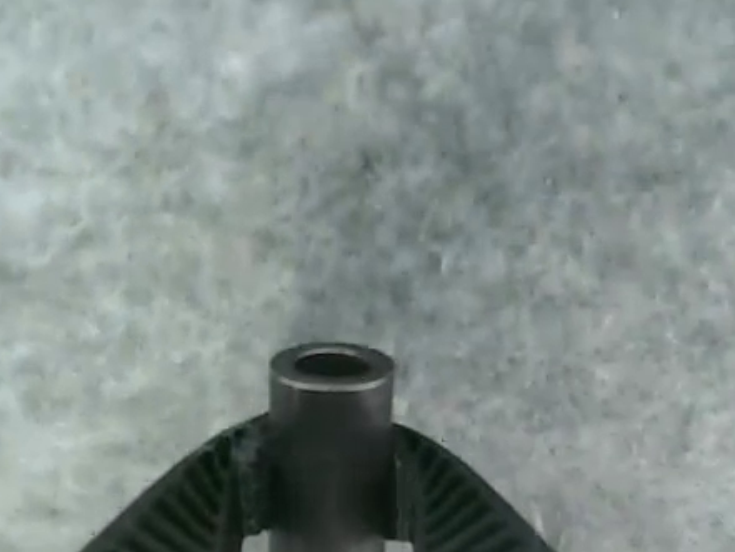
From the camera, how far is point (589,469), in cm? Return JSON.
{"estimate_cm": 14.6}
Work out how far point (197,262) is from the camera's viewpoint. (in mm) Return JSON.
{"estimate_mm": 138}
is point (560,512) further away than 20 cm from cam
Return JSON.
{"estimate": false}
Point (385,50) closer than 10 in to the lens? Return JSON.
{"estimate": true}
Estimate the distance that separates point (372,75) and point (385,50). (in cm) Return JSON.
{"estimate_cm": 0.5}
